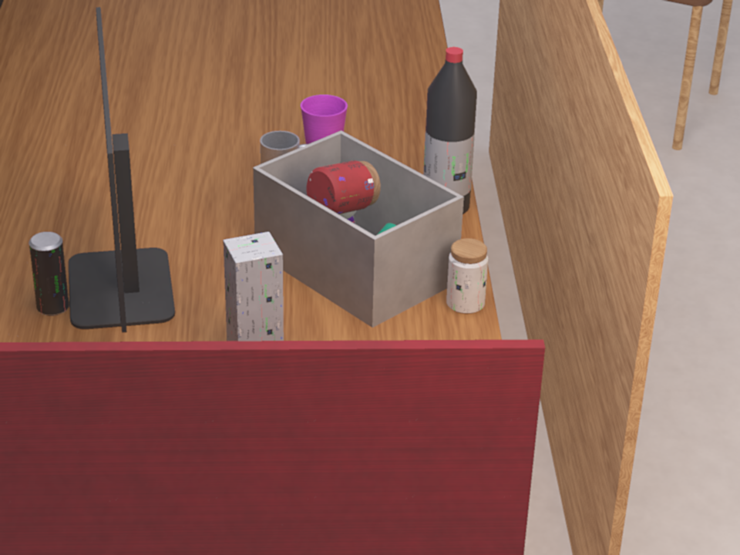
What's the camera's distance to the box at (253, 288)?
2.41 m or so.
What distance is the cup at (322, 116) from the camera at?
I'd estimate 2.94 m.
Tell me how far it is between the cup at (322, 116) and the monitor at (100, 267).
About 0.53 m apart.
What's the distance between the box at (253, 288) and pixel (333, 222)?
Estimated: 0.21 m.
